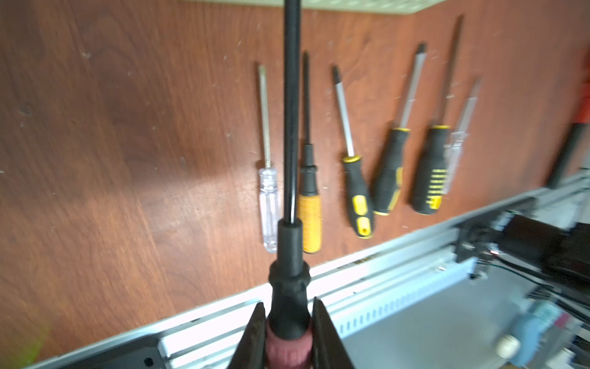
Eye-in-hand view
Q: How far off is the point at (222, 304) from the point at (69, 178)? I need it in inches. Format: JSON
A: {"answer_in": 6.2}
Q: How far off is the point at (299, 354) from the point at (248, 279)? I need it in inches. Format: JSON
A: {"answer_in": 6.2}
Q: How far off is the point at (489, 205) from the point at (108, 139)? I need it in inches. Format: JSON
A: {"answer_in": 19.4}
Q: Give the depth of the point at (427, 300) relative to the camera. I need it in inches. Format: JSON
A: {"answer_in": 14.0}
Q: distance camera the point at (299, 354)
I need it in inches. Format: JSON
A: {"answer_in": 2.6}
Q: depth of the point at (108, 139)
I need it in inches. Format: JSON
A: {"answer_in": 5.3}
